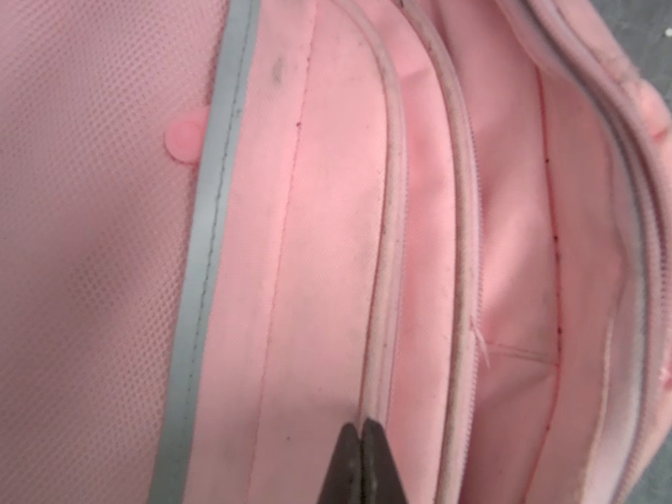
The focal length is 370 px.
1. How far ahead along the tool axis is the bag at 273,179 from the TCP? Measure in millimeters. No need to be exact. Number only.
40
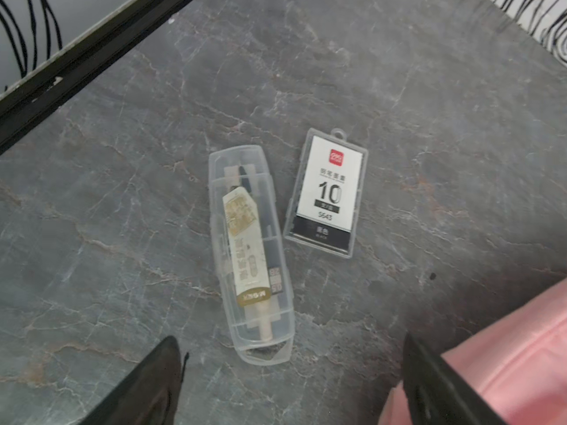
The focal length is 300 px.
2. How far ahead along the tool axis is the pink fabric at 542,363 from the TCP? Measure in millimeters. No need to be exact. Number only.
51
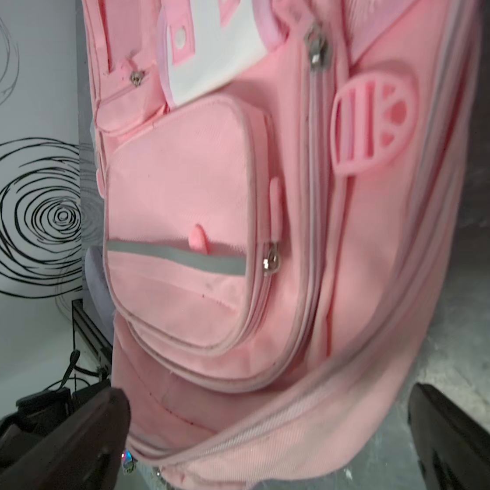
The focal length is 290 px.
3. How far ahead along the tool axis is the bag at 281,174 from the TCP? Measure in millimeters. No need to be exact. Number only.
77
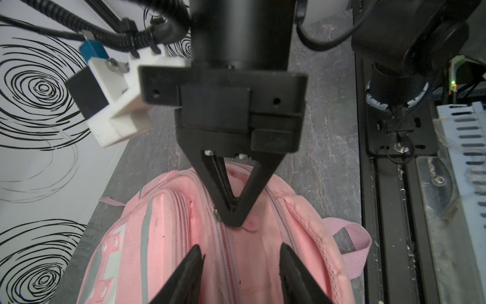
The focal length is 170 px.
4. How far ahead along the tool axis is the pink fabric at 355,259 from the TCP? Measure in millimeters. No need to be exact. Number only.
65
